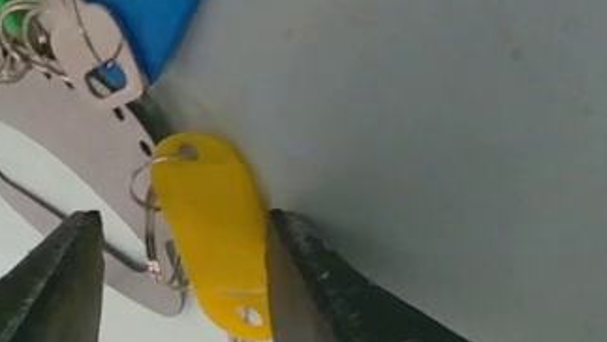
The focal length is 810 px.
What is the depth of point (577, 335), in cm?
10.7
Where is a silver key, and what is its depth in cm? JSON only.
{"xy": [91, 47], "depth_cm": 15.3}
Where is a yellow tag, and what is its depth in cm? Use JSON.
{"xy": [202, 175], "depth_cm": 14.8}
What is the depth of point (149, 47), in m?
0.143
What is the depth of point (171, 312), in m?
0.210
